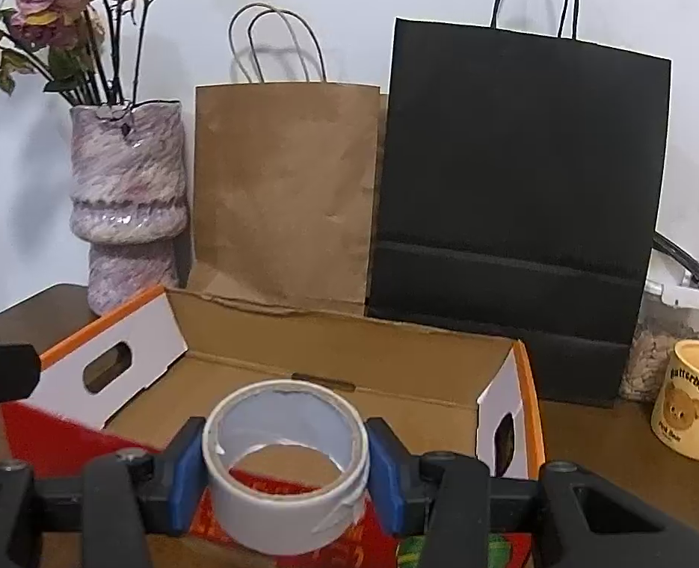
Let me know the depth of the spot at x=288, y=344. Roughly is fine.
49 cm
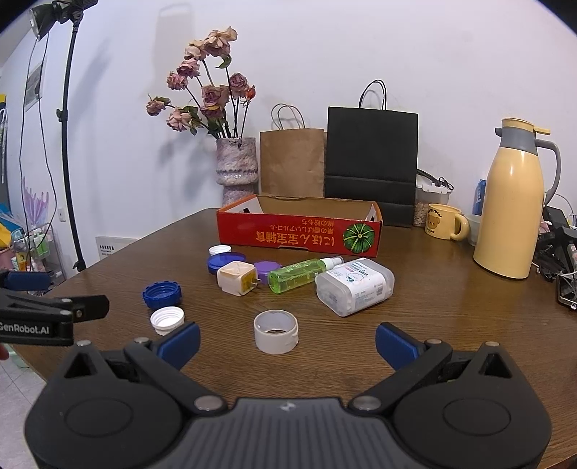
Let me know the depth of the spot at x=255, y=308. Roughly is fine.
33 cm
